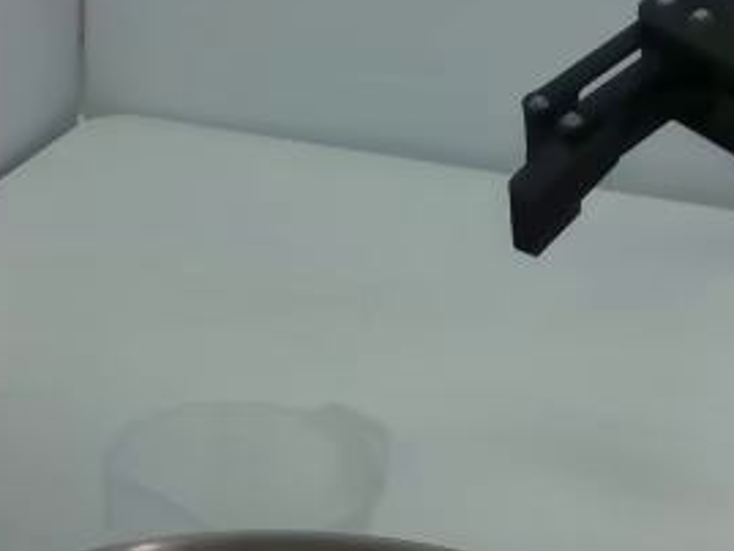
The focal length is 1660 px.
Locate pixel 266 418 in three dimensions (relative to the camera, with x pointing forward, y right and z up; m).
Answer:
(0.600, -0.036, -0.052)

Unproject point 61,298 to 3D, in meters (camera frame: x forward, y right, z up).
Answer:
(0.678, -0.126, -0.009)

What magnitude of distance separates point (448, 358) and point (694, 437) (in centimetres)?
9.7

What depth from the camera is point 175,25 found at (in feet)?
2.827

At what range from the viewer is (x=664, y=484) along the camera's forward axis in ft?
1.911

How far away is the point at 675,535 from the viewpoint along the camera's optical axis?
1.811ft

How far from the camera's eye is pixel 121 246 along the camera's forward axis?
2.389 feet

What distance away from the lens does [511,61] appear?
0.826 m

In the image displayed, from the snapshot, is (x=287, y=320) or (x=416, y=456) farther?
(x=287, y=320)

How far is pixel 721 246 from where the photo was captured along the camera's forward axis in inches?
30.55

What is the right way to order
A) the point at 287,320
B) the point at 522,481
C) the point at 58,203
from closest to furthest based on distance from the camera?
the point at 522,481 < the point at 287,320 < the point at 58,203

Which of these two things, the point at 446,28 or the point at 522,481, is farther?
the point at 446,28

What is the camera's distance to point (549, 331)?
68.4 centimetres

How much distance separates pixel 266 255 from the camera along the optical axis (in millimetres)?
734

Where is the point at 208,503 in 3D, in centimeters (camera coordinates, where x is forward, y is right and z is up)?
(54.5, -5.2, -7.5)

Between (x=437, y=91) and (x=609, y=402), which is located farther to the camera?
(x=437, y=91)

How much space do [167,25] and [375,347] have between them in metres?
0.278

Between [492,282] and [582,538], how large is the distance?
0.647 ft

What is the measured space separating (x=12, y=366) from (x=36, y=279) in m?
0.079

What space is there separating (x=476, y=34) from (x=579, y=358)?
0.223m

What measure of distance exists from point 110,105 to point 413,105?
16.5 centimetres

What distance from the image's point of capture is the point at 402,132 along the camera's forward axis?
85.4 cm

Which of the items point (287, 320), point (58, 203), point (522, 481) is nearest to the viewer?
point (522, 481)
